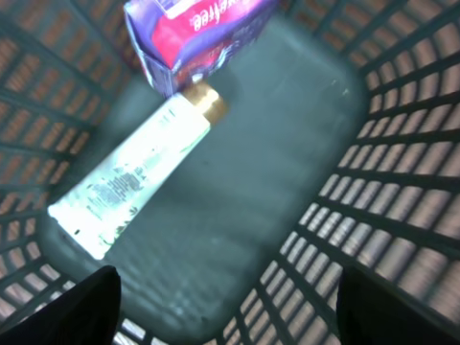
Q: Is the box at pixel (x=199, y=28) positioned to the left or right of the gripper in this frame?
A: left
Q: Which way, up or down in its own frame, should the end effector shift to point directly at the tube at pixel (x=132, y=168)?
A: down
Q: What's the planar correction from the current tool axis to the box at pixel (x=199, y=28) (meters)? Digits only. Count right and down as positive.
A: [-0.017, -0.068]
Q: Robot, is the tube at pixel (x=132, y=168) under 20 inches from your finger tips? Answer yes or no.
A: Yes
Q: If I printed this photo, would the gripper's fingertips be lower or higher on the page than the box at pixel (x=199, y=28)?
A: Lower
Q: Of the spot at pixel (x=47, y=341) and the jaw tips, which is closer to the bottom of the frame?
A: The spot at pixel (x=47, y=341)
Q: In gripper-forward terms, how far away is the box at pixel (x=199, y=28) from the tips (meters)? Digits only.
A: 0.166
